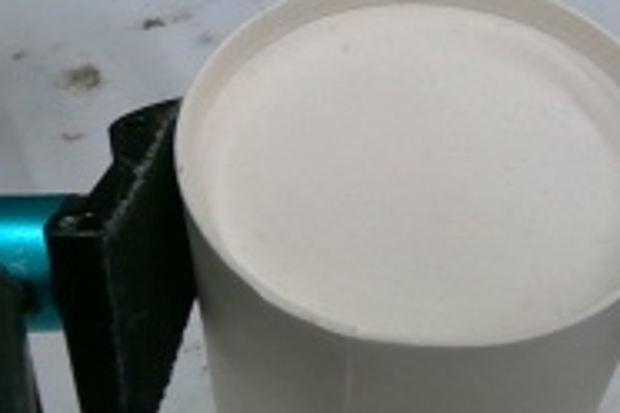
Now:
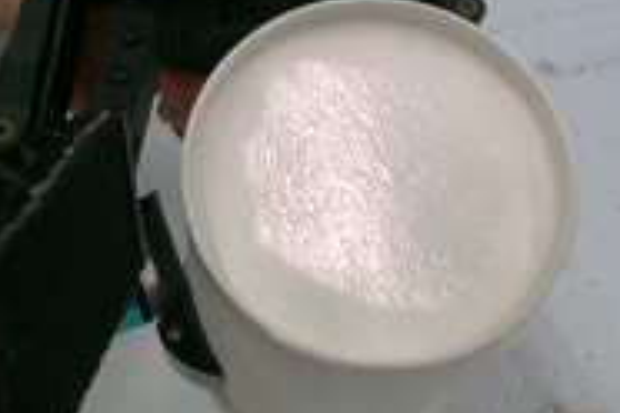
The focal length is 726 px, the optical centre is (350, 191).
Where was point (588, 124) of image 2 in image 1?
hidden
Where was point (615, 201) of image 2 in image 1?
hidden
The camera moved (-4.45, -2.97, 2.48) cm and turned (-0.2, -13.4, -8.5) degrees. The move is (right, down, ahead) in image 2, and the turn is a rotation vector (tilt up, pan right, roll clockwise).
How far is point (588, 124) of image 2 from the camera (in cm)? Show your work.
In image 1: hidden, so can't triangulate
Estimated depth ≈ 37.0 cm
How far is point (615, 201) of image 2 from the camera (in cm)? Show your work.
In image 1: hidden, so can't triangulate
Estimated depth ≈ 32.6 cm
